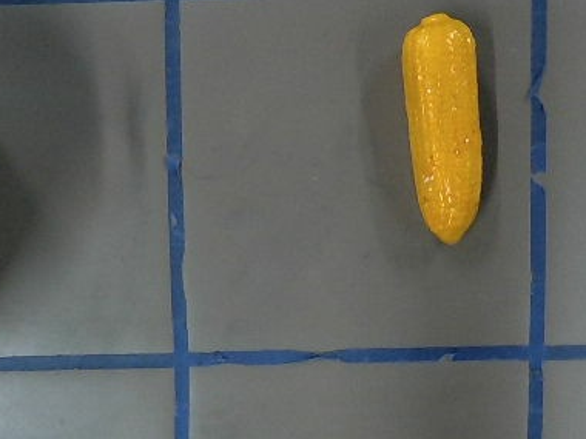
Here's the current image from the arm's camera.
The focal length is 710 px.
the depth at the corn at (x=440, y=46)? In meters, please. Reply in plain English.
From the lens, the corn at (x=440, y=46) is about 0.424 meters away.
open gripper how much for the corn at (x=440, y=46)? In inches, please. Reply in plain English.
Side to side, the width of the corn at (x=440, y=46) is about 1.6 inches.
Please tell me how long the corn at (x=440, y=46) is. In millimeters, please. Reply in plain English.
Along its longest axis, the corn at (x=440, y=46) measures 138 millimeters.
